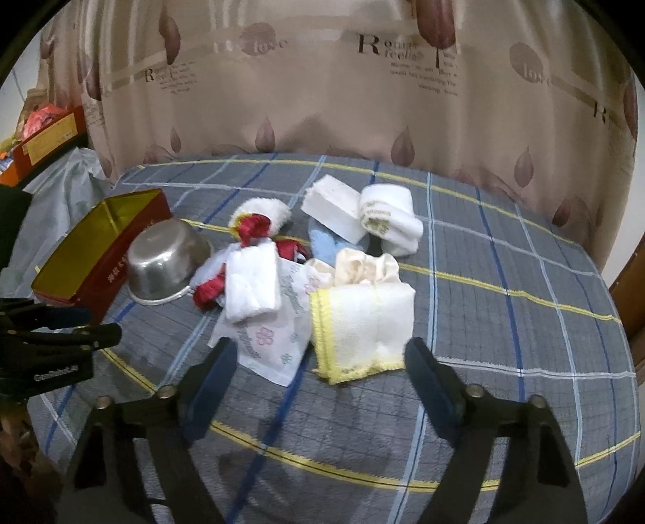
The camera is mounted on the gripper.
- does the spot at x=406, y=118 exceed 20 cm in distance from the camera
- Yes.
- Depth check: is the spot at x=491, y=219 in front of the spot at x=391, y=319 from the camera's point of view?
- No.
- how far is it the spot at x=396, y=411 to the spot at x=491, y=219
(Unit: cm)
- About 36.7 cm.
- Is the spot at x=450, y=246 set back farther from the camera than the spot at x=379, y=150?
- No.
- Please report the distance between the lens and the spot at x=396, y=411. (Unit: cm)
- About 16.2 cm.
